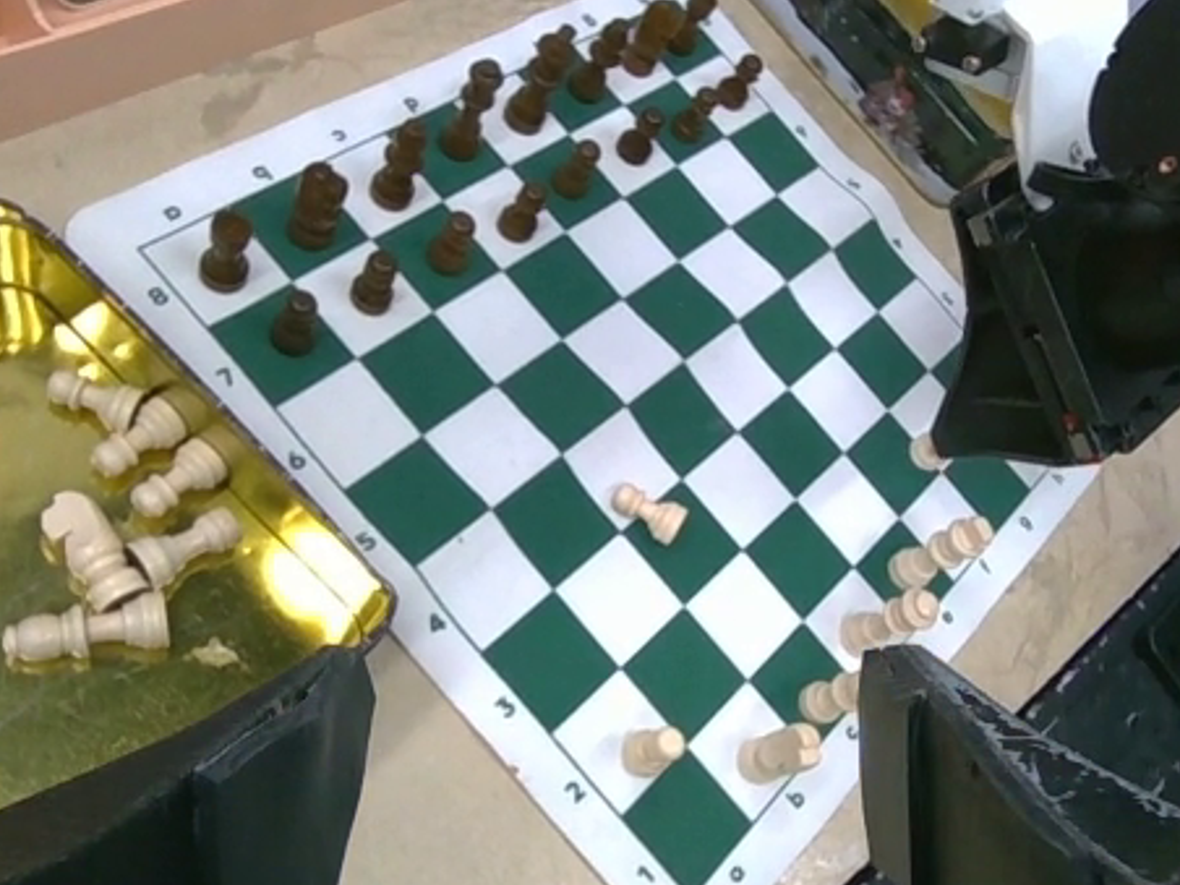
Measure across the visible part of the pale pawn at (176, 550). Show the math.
Real size ≈ 3.0 cm
Endpoints: (141, 568), (237, 520)
Size in pixels = √((237 − 141)² + (568 − 520)²) = 107 px
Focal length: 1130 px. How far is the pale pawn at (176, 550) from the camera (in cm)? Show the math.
Depth = focal length × real size / size in pixels = 1130 × 3.0 / 107 = 31.7 cm
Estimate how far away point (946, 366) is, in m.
0.537
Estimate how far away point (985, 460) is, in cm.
52.4
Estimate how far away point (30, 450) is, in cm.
34.4
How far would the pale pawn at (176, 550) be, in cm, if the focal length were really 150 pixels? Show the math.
Depth = focal length × real size / size in pixels = 150 × 3.0 / 107 = 4.2 cm
